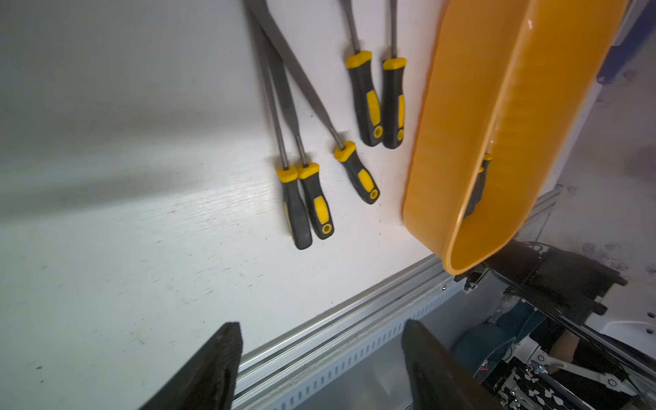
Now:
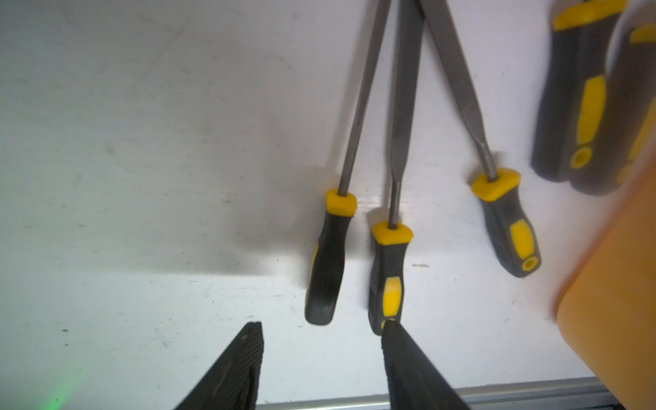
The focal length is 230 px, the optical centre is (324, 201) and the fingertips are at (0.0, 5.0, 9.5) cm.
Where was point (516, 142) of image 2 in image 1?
[349, 128]
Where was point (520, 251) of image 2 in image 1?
[366, 188]
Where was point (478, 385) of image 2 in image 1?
[379, 281]
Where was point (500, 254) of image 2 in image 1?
[359, 192]
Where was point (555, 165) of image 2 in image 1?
[368, 138]
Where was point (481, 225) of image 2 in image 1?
[346, 179]
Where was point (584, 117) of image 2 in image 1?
[371, 111]
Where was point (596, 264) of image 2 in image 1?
[409, 185]
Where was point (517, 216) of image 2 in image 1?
[360, 168]
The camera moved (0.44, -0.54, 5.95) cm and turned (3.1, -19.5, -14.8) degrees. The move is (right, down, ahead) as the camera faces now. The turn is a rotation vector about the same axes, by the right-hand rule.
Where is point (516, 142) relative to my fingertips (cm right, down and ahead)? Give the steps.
Same point in image 1: (349, 128)
Lens distortion: small
Corrected for the turn = (349, 128) rotated by (-3.1, 19.5, 14.8) degrees = (452, 154)
Parallax in x = 452 - 516 = -64 px
Pixels from centre = 452 - 324 = 128 px
Depth = (focal length * move right - pixels from centre * move ahead) / parallax = (230 * 0.44 - 128 * 5.95) / (-64) = (101.2 - 761.6) / (-64) = -660.4 / (-64) = 10.3 cm
Right of the camera = (x - centre x) * depth / focal length = (516 - 324) * 10.3 / 230 = 8.6 cm
Down from the camera = (y - centre y) * depth / focal length = (142 - 201) * 10.3 / 230 = -2.6 cm
Offset = (right, down, depth) - fingertips = (8.6, -2.6, 10.3) - (0.0, 5.0, 9.5) = (8.6, -7.6, 0.8) cm
Between the fingers? no
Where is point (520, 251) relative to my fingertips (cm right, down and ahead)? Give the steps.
Same point in image 1: (366, 188)
Lens distortion: small
Corrected for the turn = (366, 188) rotated by (-3.1, 19.5, 14.8) degrees = (456, 223)
Parallax in x = 456 - 520 = -64 px
Pixels from centre = 456 - 324 = 132 px
Depth = (focal length * move right - pixels from centre * move ahead) / parallax = (230 * 0.44 - 132 * 5.95) / (-64) = (101.2 - 785.4) / (-64) = -684.2 / (-64) = 10.7 cm
Right of the camera = (x - centre x) * depth / focal length = (520 - 324) * 10.7 / 230 = 9.1 cm
Down from the camera = (y - centre y) * depth / focal length = (251 - 201) * 10.7 / 230 = 2.3 cm
Offset = (right, down, depth) - fingertips = (9.1, 2.3, 10.7) - (0.0, 5.0, 9.5) = (9.1, -2.7, 1.2) cm
Between the fingers? no
